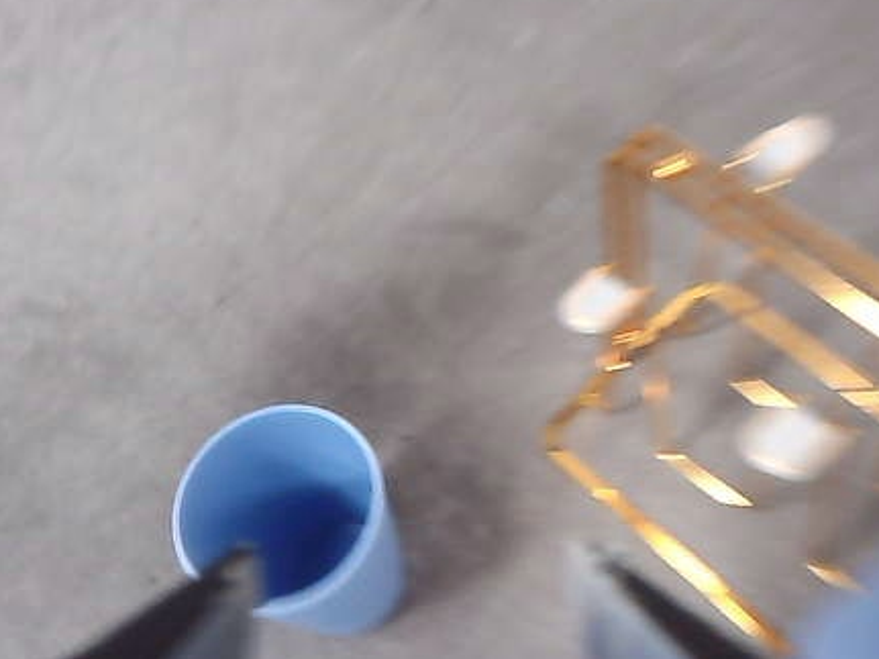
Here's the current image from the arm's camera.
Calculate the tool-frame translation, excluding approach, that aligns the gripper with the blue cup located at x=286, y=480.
The in-plane displacement from the gripper axis to the blue cup located at x=286, y=480 amounts to 6.5 centimeters to the left and 11.4 centimeters down.
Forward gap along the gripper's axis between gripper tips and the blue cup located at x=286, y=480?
About 25.4 centimeters, forward only.
